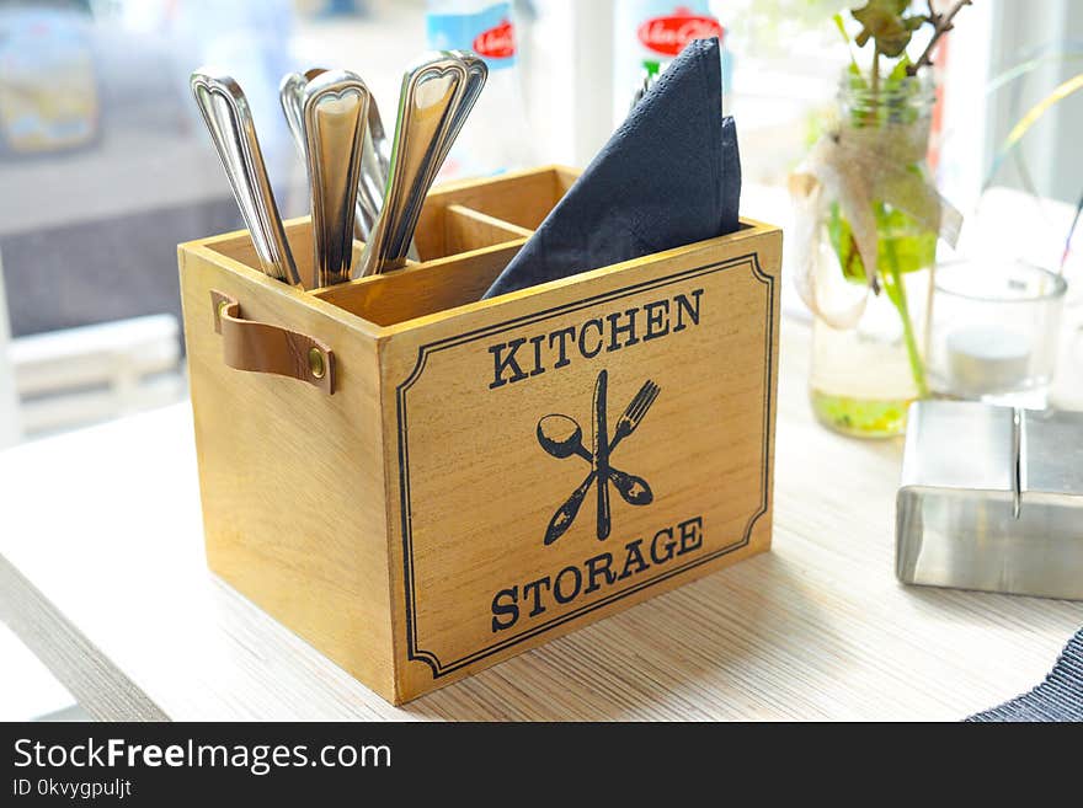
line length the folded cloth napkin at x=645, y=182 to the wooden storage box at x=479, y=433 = 144 mm
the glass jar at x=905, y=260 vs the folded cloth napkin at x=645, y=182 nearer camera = The folded cloth napkin
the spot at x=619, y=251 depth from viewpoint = 937 mm
